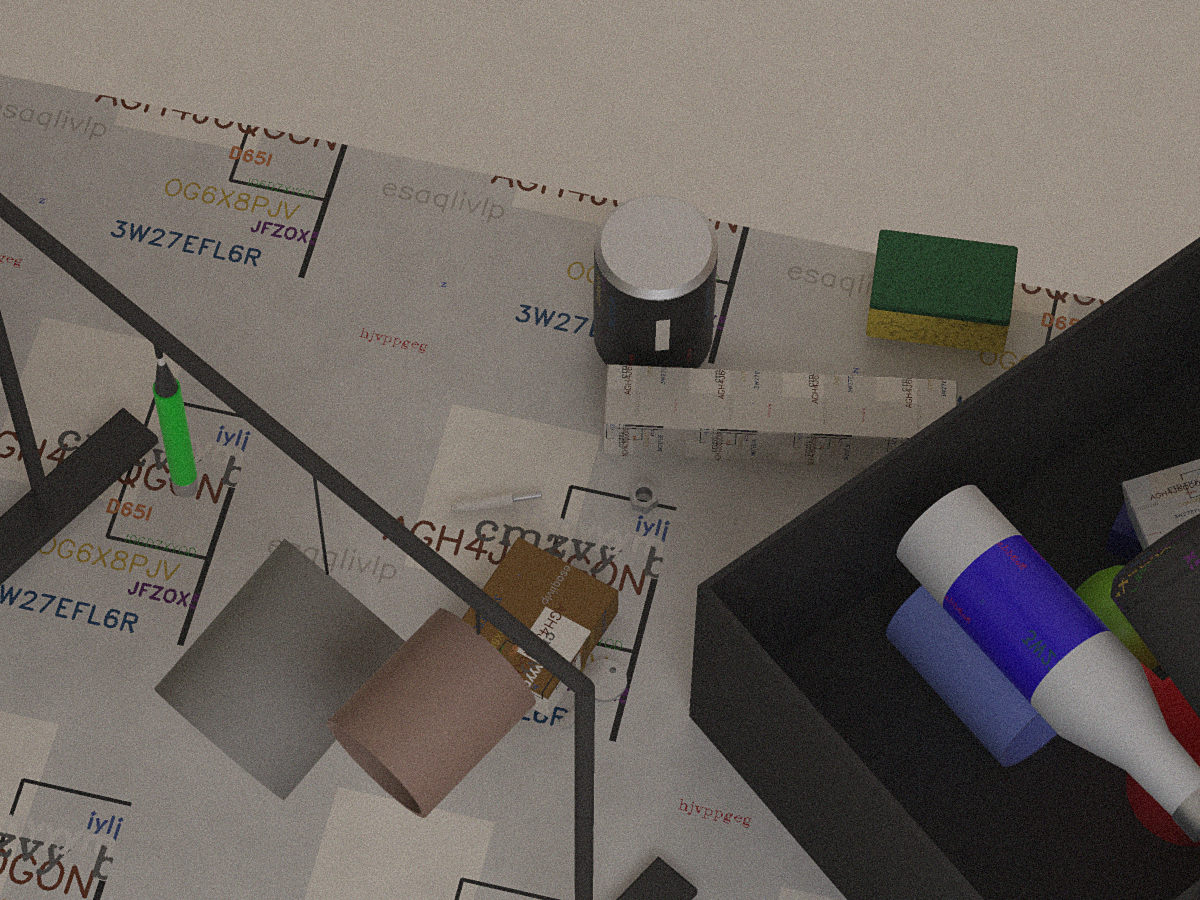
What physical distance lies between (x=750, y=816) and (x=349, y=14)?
1.32m

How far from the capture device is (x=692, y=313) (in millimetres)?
2170

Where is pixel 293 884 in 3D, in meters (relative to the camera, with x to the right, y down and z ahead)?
(-0.176, 0.249, 2.075)

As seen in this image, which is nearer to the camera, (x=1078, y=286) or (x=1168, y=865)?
(x=1168, y=865)

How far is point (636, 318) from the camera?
2164 mm

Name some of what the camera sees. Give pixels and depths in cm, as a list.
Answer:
- key (603,683): 213.4 cm
- can (654,284): 214.3 cm

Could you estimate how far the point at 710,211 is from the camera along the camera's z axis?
10.279ft

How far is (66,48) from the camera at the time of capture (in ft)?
10.54

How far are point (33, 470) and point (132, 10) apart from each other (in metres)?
1.18

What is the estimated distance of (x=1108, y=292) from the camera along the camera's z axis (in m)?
3.10

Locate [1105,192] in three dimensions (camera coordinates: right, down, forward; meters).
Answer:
(0.439, -0.224, 3.145)

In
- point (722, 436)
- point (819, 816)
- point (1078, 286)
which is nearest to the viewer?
point (819, 816)

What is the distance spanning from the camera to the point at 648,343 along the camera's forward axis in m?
2.19

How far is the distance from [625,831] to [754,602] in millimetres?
160

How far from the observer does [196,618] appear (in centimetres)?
215.7

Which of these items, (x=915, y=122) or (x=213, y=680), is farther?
(x=915, y=122)

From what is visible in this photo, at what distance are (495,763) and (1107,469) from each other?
0.42 metres

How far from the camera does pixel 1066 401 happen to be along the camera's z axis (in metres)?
2.14
